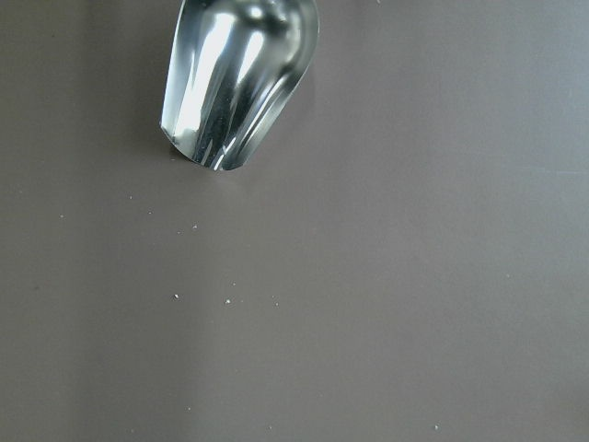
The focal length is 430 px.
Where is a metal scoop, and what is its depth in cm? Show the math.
Location: (235, 83)
Edge pixels: (168, 68), (294, 90)
Size in the image = sqrt((294 - 168)^2 + (90 - 68)^2) = 128 px
True size: about 8.9 cm
Distance from the camera = focal length * true size / size in the image = 430 * 8.9 / 128 = 29.9 cm
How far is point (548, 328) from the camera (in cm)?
33.7
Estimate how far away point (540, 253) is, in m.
0.337
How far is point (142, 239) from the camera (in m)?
0.326
